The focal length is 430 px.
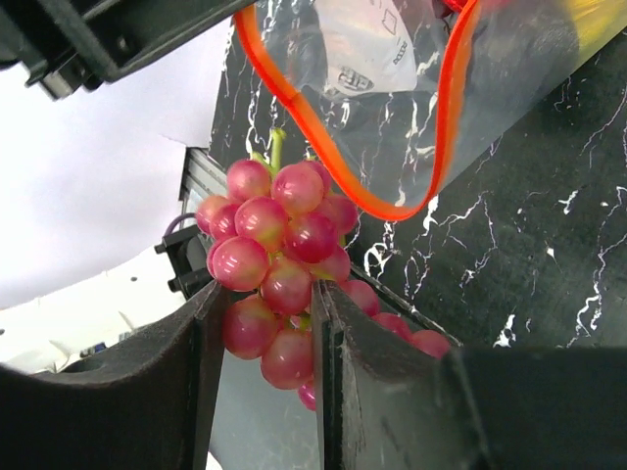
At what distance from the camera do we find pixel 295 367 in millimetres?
135

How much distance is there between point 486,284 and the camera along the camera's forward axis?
1.066ft

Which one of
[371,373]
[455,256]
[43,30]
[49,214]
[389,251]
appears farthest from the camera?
[49,214]

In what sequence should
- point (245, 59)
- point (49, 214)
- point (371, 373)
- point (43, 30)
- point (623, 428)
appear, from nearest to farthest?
point (623, 428) → point (371, 373) → point (43, 30) → point (245, 59) → point (49, 214)

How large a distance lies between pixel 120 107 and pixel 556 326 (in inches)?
23.43

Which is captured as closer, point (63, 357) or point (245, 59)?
point (63, 357)

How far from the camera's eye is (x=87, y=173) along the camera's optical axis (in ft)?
2.036

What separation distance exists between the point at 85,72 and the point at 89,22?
0.018 m

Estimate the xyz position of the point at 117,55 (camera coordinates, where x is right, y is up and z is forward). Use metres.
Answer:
(-0.076, 0.070, 0.161)

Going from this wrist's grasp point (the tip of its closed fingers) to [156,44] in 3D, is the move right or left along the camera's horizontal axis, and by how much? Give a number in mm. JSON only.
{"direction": "left", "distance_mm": 46}

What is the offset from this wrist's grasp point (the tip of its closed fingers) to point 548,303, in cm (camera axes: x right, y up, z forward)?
(17.4, -2.7, 14.4)

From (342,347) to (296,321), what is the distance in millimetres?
59

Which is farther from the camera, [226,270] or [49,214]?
[49,214]

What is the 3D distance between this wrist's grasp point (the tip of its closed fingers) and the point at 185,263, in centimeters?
27.4

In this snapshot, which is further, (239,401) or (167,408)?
(239,401)

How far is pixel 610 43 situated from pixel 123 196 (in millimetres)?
637

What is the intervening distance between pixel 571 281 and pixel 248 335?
0.784 feet

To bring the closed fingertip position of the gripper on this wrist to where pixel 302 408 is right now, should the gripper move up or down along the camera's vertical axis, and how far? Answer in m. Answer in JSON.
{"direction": "down", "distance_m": 0.188}

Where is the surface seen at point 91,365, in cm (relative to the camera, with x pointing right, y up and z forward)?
(-3.9, -2.3, 7.3)

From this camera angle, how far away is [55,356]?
1.193 ft

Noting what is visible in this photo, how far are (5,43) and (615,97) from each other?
31.1cm

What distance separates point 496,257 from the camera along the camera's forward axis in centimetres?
31.8

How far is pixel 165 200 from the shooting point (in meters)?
0.718

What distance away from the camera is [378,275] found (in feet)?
1.330

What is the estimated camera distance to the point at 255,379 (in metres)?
0.577

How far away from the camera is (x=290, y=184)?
14.4cm

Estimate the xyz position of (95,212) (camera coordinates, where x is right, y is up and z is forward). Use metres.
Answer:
(-0.347, 0.035, 0.657)
